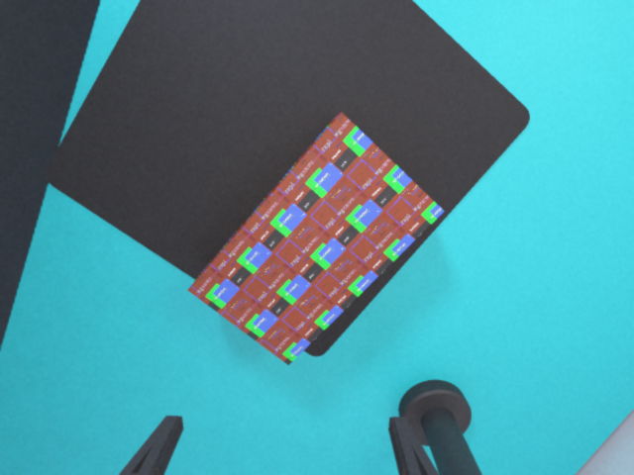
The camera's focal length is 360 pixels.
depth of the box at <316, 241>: 13.5 inches
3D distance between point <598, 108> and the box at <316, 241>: 12.9 inches
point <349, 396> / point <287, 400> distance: 3.2 inches
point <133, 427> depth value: 19.1 inches
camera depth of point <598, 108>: 14.8 inches
